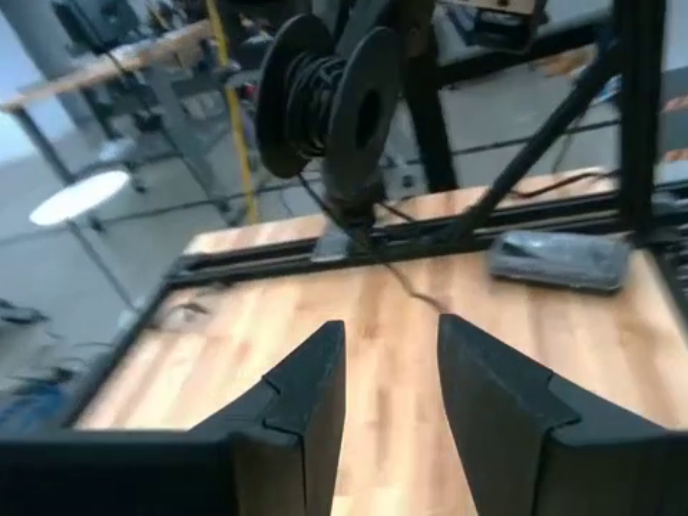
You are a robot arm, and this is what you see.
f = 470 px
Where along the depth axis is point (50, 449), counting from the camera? The distance from the camera to point (50, 449) is 3.4 cm.
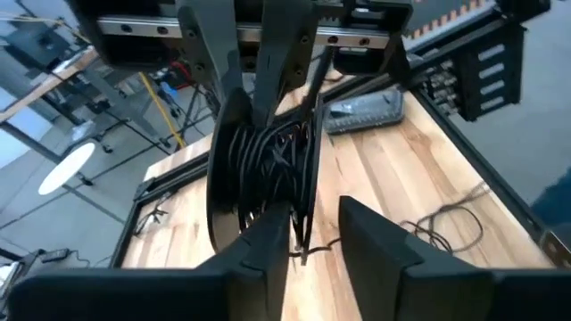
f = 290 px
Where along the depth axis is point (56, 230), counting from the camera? The distance from the camera to point (56, 230) is 279.6 cm.
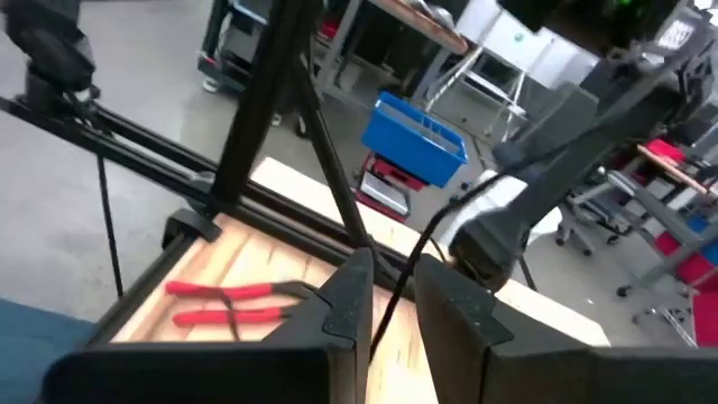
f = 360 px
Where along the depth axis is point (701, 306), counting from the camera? The distance from the camera to point (701, 306) is 249.4 cm.
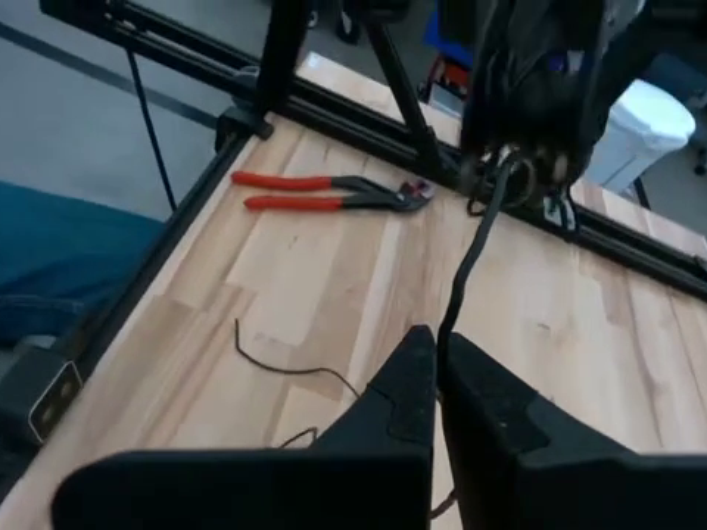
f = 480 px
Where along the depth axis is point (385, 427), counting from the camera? The distance from the camera to point (385, 427) is 6.2 cm.
